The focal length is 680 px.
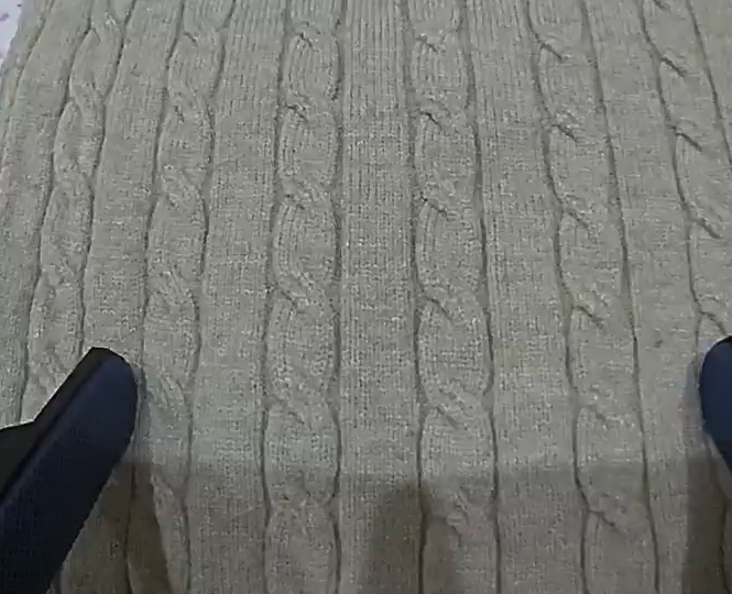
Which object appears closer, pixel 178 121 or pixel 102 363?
pixel 102 363

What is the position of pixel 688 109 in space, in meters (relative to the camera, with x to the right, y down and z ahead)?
(0.068, -0.037, 0.127)

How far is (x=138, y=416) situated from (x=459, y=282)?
0.204 ft

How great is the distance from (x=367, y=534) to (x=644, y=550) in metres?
0.047

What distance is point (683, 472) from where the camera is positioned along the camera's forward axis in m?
0.107

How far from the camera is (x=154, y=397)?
0.117 meters

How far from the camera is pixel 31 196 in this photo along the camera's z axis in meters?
0.127

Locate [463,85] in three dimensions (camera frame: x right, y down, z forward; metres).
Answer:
(0.020, -0.043, 0.132)

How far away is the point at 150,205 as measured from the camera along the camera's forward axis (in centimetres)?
12.8

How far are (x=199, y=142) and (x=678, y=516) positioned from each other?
11.4 cm

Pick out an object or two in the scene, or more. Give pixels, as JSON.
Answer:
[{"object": "beige cable-knit wool sweater", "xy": [531, 59]}]

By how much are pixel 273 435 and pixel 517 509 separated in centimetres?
4.3

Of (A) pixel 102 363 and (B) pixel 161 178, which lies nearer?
(A) pixel 102 363

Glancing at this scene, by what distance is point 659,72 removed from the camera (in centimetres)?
13.0

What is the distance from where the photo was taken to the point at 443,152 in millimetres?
128

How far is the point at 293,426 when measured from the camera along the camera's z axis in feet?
0.377

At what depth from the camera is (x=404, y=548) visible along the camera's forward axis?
0.354 feet

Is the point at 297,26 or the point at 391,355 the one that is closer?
the point at 391,355
